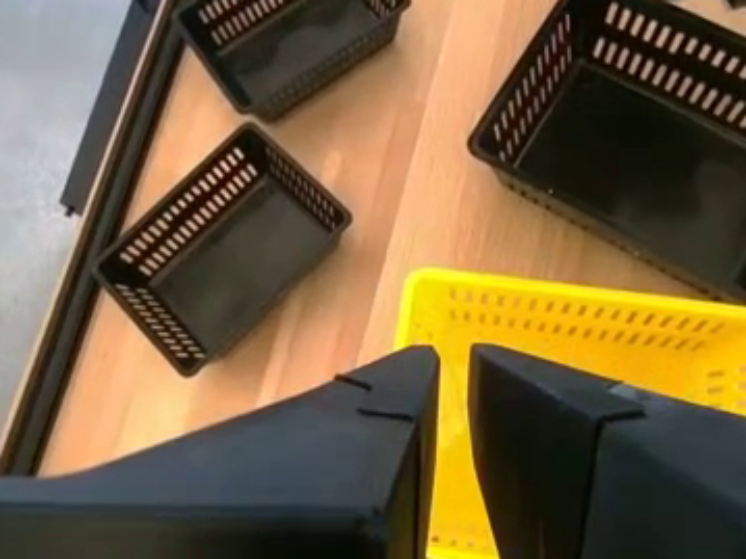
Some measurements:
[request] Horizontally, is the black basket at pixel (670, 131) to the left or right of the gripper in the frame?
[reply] Right.
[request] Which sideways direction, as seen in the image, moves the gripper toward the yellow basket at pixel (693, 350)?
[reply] Right.
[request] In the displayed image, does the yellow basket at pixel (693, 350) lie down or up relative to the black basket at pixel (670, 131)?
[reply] Down.
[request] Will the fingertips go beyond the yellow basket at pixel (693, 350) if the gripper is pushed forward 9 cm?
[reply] Nope.
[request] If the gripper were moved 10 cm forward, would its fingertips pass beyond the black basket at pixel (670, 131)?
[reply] Nope.
